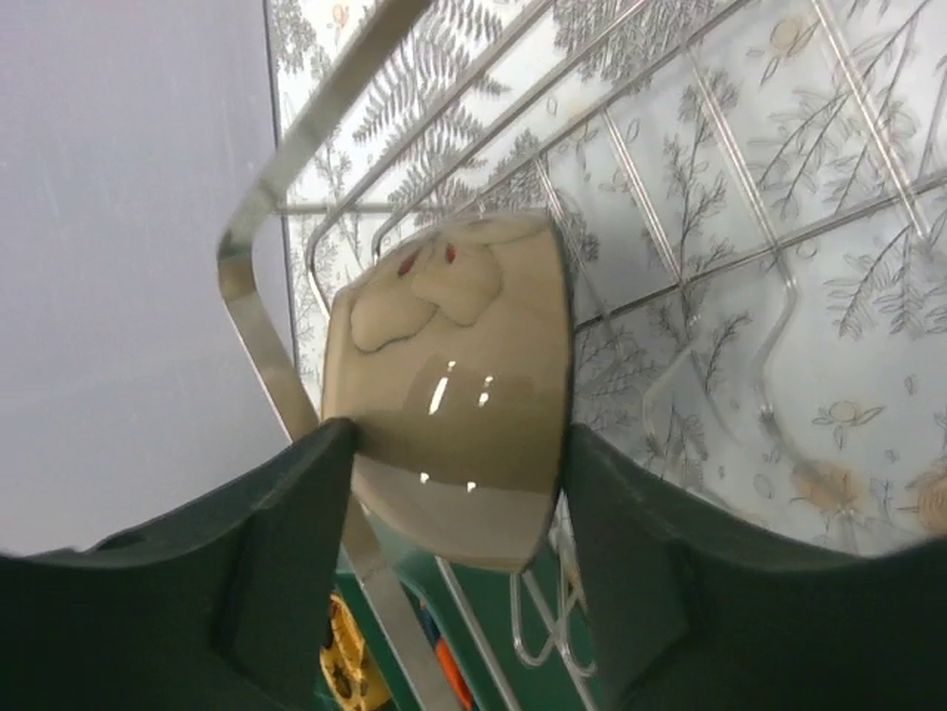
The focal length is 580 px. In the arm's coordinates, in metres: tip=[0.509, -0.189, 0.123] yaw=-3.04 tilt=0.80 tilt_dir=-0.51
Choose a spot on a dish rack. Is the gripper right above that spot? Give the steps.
Dish rack: pixel (833, 174)
Where the gripper would land: (456, 431)
Gap right in the image ≈ 0.052 m
Gap up in the image ≈ 0.057 m
Image right, in the arm's axes = (cos(yaw), sin(yaw)) = (cos(-3.04), sin(-3.04)) = (-0.995, -0.101)
Image up, in the arm's axes = (-sin(yaw), cos(yaw)) = (0.101, -0.995)
Move = gap right × image right + gap up × image up = 0.052 × (-0.995, -0.101) + 0.057 × (0.101, -0.995) = (-0.046, -0.062) m
Target = tip + move = (0.509, -0.189) + (-0.046, -0.062) = (0.463, -0.251) m
Length of the move = √((-0.046)² + (-0.062)²) = 0.077 m
Lined up (within 0.02 m)? 0.077 ≥ 0.02, so no
